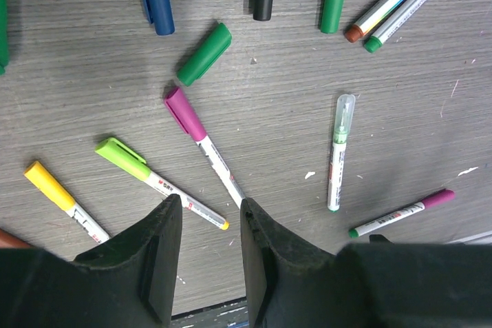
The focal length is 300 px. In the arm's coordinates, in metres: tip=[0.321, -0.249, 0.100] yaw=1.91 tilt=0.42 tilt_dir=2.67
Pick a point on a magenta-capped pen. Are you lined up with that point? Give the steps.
Magenta-capped pen: at (442, 196)
Going straight down, the gripper lands at: (176, 128)
Gap right in the image ≈ 0.324 m
Gap up in the image ≈ -0.139 m
Image right, in the arm's axes = (cos(yaw), sin(yaw)) = (cos(1.91), sin(1.91)) = (-0.333, 0.943)
Image up, in the arm's axes = (-sin(yaw), cos(yaw)) = (-0.943, -0.333)
Move = gap right × image right + gap up × image up = 0.324 × (-0.333, 0.943) + (-0.139) × (-0.943, -0.333) = (0.023, 0.352) m
New position = tip + move = (0.321, -0.249) + (0.023, 0.352) = (0.344, 0.103) m
Distance to move = √(0.023² + 0.352²) = 0.353 m
Lined up (within 0.02 m)? 0.353 ≥ 0.02, so no
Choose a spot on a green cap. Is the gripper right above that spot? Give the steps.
Green cap: at (112, 149)
Going straight down, the gripper lands at: (176, 128)
Gap right in the image ≈ -0.045 m
Gap up in the image ≈ -0.004 m
Image right, in the arm's axes = (cos(yaw), sin(yaw)) = (cos(1.91), sin(1.91)) = (-0.333, 0.943)
Image up, in the arm's axes = (-sin(yaw), cos(yaw)) = (-0.943, -0.333)
Move = gap right × image right + gap up × image up = -0.045 × (-0.333, 0.943) + (-0.004) × (-0.943, -0.333) = (0.019, -0.041) m
New position = tip + move = (0.321, -0.249) + (0.019, -0.041) = (0.340, -0.290) m
Distance to move = √(0.019² + (-0.041)²) = 0.045 m
Lined up (within 0.02 m)? 0.045 ≥ 0.02, so no
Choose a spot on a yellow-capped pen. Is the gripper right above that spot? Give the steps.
Yellow-capped pen: at (37, 174)
Going straight down, the gripper lands at: (176, 128)
Gap right in the image ≈ -0.095 m
Gap up in the image ≈ -0.015 m
Image right, in the arm's axes = (cos(yaw), sin(yaw)) = (cos(1.91), sin(1.91)) = (-0.333, 0.943)
Image up, in the arm's axes = (-sin(yaw), cos(yaw)) = (-0.943, -0.333)
Move = gap right × image right + gap up × image up = -0.095 × (-0.333, 0.943) + (-0.015) × (-0.943, -0.333) = (0.046, -0.085) m
New position = tip + move = (0.321, -0.249) + (0.046, -0.085) = (0.367, -0.334) m
Distance to move = √(0.046² + (-0.085)²) = 0.097 m
Lined up (within 0.02 m)? 0.097 ≥ 0.02, so no
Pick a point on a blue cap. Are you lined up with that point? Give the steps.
Blue cap: at (162, 28)
Going straight down, the gripper lands at: (176, 128)
Gap right in the image ≈ -0.005 m
Gap up in the image ≈ 0.070 m
Image right, in the arm's axes = (cos(yaw), sin(yaw)) = (cos(1.91), sin(1.91)) = (-0.333, 0.943)
Image up, in the arm's axes = (-sin(yaw), cos(yaw)) = (-0.943, -0.333)
Move = gap right × image right + gap up × image up = -0.005 × (-0.333, 0.943) + 0.070 × (-0.943, -0.333) = (-0.064, -0.028) m
New position = tip + move = (0.321, -0.249) + (-0.064, -0.028) = (0.257, -0.277) m
Distance to move = √((-0.064)² + (-0.028)²) = 0.070 m
Lined up (within 0.02 m)? 0.070 ≥ 0.02, so no
